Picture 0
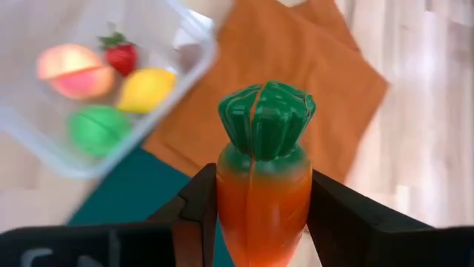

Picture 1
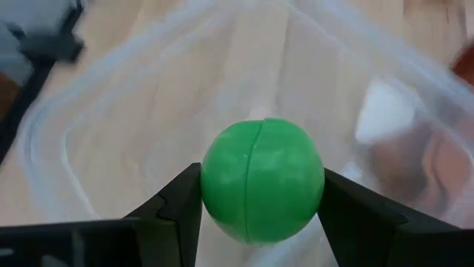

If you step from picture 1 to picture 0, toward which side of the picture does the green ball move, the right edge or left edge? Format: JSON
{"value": "left edge"}
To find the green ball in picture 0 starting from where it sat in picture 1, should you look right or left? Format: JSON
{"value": "left"}
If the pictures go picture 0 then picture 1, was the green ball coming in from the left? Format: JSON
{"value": "yes"}
